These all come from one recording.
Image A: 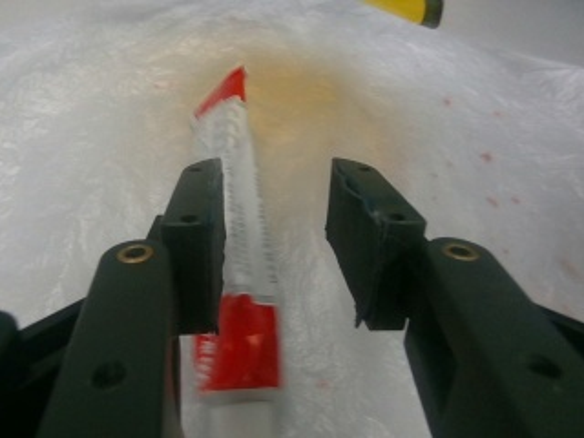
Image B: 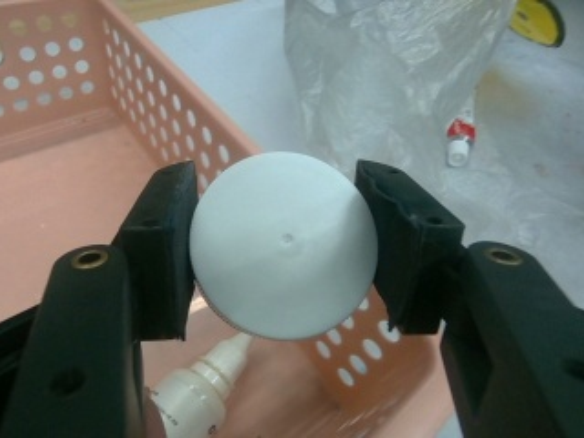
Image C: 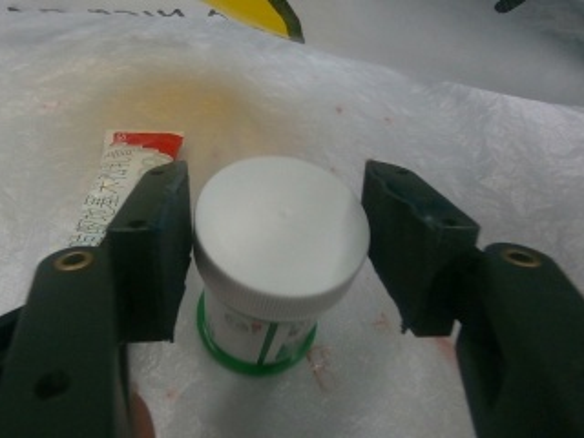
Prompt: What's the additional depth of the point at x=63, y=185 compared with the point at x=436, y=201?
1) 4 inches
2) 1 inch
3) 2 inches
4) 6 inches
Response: 3) 2 inches

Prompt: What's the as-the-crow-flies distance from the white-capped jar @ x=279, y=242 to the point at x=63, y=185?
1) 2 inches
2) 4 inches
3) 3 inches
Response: 2) 4 inches

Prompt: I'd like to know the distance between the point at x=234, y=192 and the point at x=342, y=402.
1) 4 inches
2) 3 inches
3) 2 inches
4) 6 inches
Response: 2) 3 inches

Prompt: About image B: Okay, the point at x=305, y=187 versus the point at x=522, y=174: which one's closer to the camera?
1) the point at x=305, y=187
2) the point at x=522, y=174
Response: 1) the point at x=305, y=187

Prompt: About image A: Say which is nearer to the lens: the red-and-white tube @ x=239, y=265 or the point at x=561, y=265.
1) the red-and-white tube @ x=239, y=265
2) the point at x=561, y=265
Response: 1) the red-and-white tube @ x=239, y=265

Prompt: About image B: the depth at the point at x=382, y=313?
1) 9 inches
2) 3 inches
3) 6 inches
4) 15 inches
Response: 3) 6 inches

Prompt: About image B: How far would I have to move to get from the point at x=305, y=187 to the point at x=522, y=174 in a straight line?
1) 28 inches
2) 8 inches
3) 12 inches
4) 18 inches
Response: 3) 12 inches

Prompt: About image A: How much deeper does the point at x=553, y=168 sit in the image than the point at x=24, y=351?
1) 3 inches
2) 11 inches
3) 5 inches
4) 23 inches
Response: 3) 5 inches

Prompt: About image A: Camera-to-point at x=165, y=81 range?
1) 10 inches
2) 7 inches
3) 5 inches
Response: 2) 7 inches

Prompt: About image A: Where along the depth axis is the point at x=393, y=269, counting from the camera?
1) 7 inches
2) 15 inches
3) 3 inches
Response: 3) 3 inches

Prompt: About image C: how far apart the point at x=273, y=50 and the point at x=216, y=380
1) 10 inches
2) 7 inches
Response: 2) 7 inches

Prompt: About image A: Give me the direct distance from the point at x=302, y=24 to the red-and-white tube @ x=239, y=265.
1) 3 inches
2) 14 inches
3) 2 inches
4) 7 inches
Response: 4) 7 inches

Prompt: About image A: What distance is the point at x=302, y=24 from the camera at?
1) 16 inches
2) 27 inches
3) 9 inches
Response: 3) 9 inches

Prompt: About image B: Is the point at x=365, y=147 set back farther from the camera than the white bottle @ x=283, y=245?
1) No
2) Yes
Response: 2) Yes

